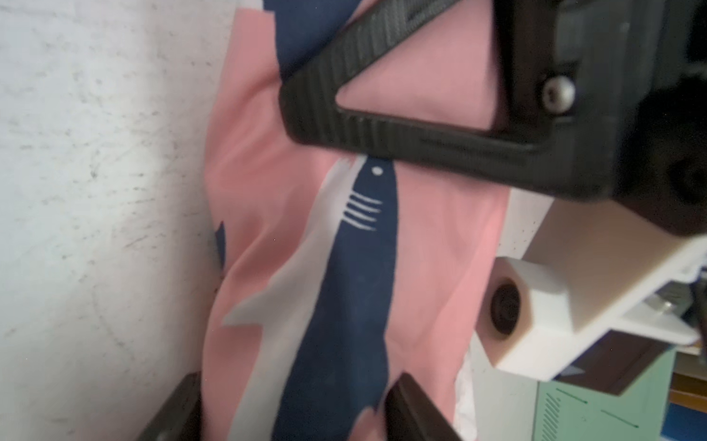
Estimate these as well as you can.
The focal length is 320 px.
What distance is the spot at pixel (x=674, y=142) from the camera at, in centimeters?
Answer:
7.4 cm
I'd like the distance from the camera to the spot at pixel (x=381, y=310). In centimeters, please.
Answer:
7.8 cm
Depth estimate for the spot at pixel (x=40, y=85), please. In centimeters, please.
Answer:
6.4 cm
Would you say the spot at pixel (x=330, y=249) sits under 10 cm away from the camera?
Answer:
yes
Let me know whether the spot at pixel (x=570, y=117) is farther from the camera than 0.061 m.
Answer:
yes
